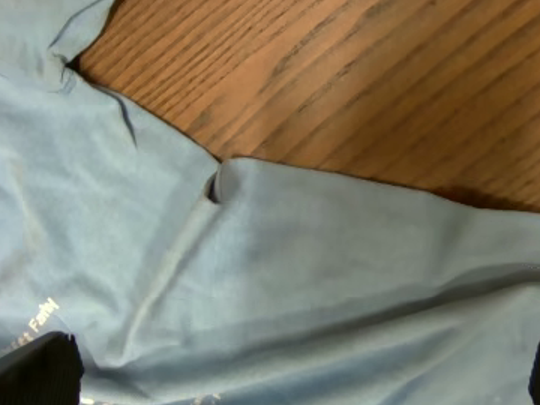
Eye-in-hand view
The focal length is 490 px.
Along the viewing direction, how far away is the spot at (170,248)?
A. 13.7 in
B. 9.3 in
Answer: B. 9.3 in
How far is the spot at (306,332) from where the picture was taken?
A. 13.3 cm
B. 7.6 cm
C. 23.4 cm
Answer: C. 23.4 cm
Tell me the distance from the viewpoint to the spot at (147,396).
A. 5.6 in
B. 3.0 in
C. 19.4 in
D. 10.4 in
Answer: D. 10.4 in
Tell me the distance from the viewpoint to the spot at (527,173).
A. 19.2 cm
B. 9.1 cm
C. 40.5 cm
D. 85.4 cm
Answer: A. 19.2 cm
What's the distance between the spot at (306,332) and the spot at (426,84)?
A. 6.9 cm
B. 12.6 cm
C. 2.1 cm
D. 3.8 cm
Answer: B. 12.6 cm
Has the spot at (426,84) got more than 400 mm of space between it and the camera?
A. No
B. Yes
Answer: A. No
